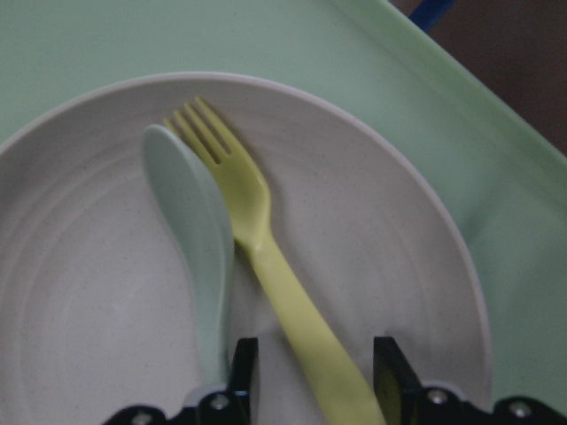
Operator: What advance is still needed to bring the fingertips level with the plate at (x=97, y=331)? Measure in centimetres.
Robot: 0.7 centimetres.
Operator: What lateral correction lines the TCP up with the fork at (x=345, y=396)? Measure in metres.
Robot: 0.011 metres right.
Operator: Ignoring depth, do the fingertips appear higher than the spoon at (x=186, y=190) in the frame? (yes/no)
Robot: No.
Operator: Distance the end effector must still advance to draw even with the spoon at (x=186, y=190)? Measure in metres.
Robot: 0.012 metres.
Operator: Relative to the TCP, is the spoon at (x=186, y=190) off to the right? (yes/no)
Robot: No.
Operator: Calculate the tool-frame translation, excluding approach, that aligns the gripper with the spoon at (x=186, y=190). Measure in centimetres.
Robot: 5.2 centimetres left, then 6.6 centimetres up.
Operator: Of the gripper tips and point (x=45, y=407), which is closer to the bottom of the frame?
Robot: Point (x=45, y=407).
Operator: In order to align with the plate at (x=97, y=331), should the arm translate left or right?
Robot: Left.
